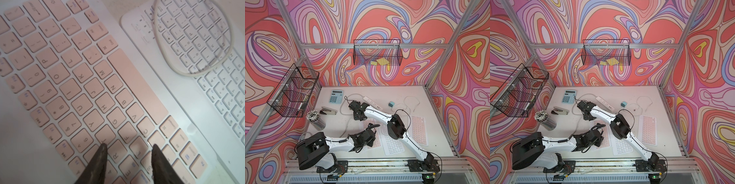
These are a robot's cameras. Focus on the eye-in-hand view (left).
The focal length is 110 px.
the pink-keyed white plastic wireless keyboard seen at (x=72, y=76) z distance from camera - 10.3 centimeters
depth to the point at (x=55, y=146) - 9.2 centimeters
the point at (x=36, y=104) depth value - 9.6 centimeters
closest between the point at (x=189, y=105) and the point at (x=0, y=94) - the point at (x=0, y=94)
